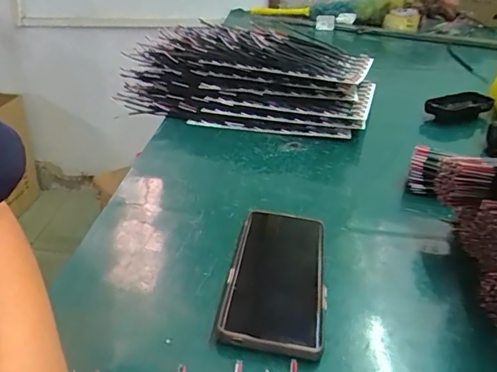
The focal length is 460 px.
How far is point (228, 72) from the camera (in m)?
0.696
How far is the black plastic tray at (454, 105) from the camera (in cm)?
71.7
